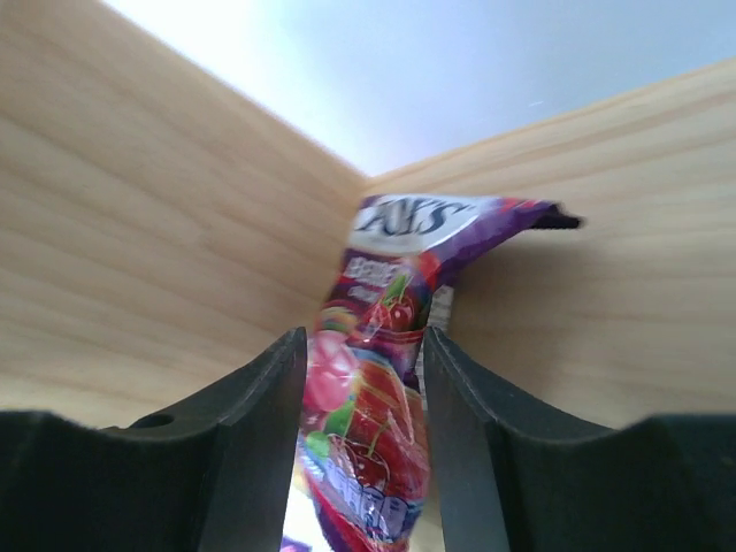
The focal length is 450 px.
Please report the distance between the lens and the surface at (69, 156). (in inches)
Approximately 8.1in

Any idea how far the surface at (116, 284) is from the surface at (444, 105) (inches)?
Approximately 11.0in

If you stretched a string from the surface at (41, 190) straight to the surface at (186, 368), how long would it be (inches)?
Approximately 4.2in

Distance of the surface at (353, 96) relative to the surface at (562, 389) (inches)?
Approximately 12.4in

